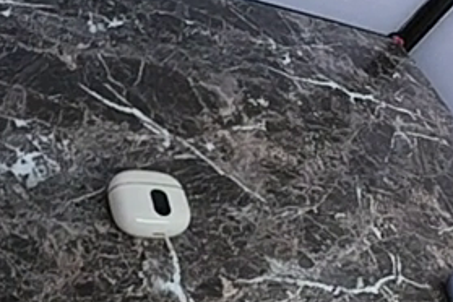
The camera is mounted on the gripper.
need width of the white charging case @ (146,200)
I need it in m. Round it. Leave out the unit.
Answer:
0.05
